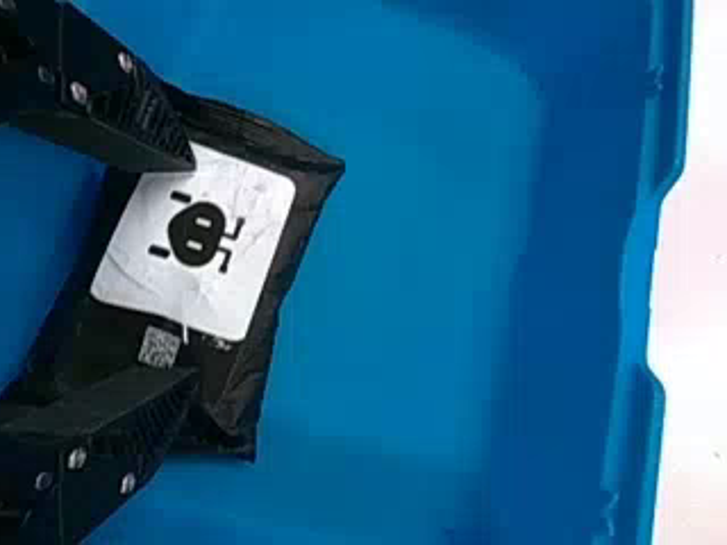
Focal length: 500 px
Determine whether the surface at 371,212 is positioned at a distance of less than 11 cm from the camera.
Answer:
no
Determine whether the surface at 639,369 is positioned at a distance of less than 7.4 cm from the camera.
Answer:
no
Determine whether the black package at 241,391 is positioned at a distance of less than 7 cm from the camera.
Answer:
no
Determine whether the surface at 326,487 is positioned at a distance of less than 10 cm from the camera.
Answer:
no
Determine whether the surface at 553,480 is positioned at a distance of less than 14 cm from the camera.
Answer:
no
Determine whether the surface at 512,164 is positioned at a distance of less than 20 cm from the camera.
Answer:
no
